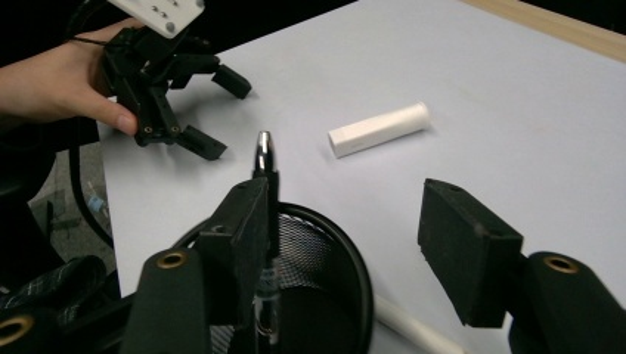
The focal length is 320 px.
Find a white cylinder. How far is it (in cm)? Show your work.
Location: (386, 127)
Endpoints: (331, 145), (426, 114)
Apparent span = sqrt((426 - 331)^2 + (145 - 114)^2) = 100 px
Actual span ≈ 8.9 cm
Distance = focal length * actual span / apparent span = 320 * 8.9 / 100 = 28.5 cm
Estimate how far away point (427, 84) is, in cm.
33.7
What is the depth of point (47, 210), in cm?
119.4
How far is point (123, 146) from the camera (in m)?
0.337
